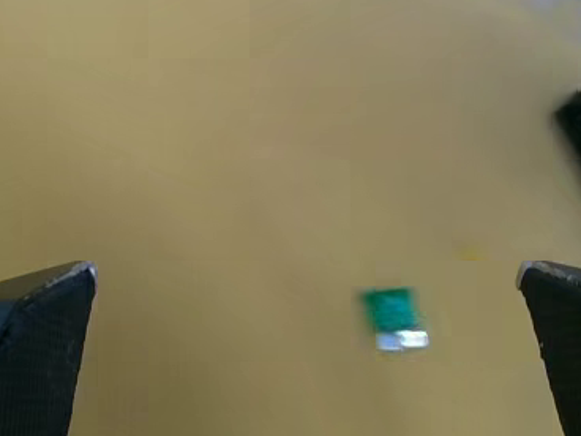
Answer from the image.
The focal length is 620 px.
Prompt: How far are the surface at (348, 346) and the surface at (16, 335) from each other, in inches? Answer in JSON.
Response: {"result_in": 4.3}

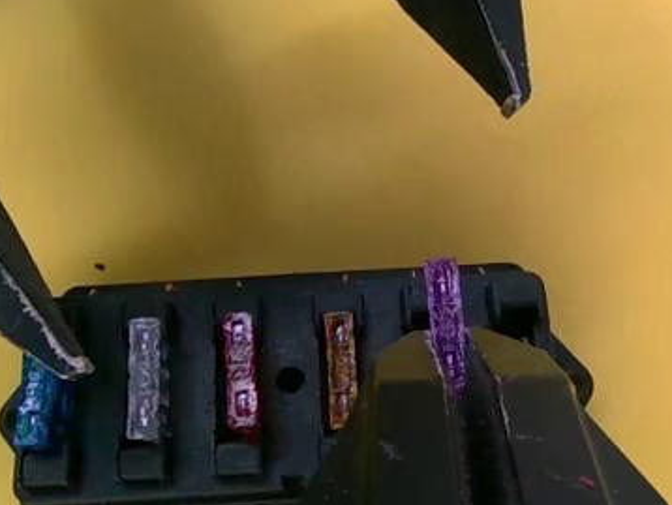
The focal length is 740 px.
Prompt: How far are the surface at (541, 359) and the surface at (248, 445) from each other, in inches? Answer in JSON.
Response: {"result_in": 2.2}

